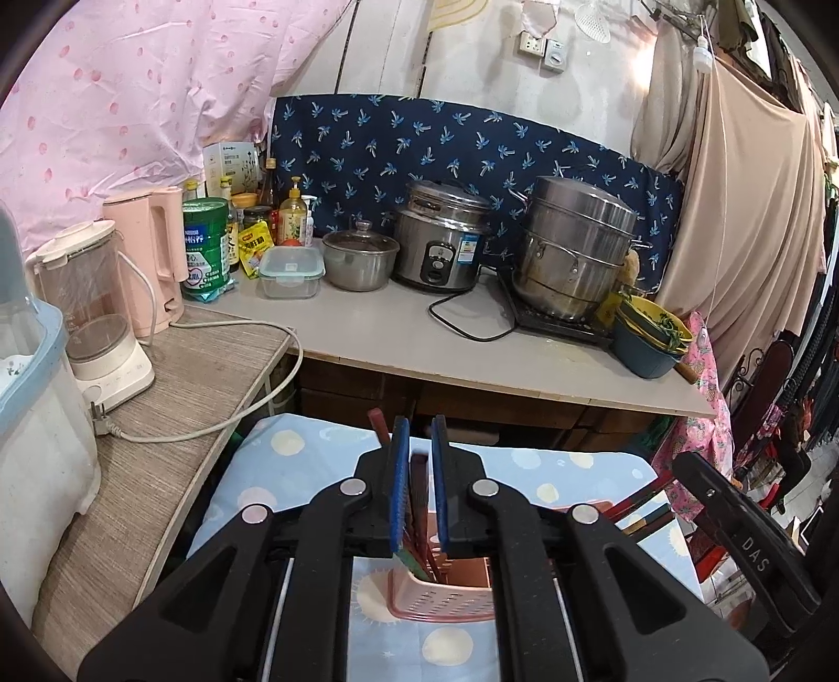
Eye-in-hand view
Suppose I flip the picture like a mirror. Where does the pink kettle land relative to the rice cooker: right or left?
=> right
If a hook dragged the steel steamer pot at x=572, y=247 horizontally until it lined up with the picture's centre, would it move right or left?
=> left
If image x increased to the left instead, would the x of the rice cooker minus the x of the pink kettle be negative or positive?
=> negative
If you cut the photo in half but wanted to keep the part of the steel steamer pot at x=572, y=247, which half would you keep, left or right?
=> right
